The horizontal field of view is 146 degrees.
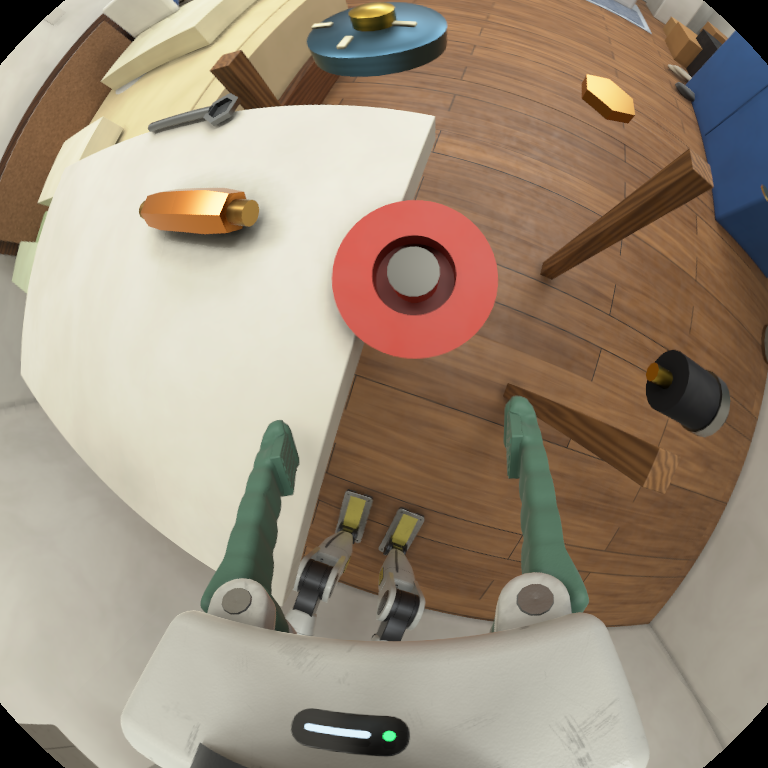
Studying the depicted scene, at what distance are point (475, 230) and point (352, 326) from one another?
115 mm

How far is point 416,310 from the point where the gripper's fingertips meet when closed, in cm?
9.8

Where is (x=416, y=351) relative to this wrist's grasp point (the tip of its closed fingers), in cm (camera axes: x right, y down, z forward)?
(1.5, -5.2, 3.3)

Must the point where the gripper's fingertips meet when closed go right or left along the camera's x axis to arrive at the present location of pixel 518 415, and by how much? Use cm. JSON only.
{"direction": "right", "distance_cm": 6.2}

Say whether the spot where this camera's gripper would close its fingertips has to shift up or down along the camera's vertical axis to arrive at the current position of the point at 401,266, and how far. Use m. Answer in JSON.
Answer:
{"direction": "up", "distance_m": 0.109}

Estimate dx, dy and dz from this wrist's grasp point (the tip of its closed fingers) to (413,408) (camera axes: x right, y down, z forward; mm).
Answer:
(92, 54, 843)

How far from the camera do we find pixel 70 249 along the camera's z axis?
287 millimetres

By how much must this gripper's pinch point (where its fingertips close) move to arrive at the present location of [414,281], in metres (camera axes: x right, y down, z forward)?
(0.013, -0.098, 0.020)

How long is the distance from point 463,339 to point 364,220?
11.5 cm

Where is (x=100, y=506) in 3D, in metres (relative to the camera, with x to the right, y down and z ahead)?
(-1.319, 0.570, 0.871)

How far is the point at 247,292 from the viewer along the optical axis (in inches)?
9.43

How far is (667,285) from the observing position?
80.8cm

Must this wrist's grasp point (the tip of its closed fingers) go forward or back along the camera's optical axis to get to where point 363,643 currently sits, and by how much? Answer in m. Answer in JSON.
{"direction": "back", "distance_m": 0.131}

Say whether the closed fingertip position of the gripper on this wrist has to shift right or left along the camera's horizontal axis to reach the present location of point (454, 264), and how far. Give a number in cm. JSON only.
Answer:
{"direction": "right", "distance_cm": 4.2}

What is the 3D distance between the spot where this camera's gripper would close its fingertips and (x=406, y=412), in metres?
0.854

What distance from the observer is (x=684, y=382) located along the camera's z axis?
0.482 ft

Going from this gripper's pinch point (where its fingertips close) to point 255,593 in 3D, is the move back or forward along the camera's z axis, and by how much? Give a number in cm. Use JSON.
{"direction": "back", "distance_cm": 11.2}

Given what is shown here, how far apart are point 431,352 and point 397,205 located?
0.114m

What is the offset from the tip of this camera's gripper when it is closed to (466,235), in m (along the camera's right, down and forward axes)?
(0.051, -0.136, 0.018)

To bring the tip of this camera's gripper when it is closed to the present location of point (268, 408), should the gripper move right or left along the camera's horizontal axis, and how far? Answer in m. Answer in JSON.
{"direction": "left", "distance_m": 0.108}
